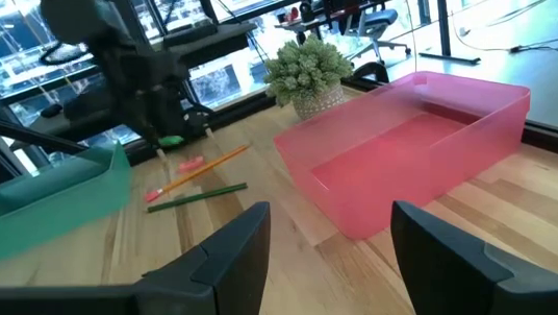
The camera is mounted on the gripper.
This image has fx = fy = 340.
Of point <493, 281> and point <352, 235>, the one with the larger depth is point <352, 235>.
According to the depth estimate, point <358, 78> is 713mm from the camera.
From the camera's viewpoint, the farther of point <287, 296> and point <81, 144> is point <81, 144>.
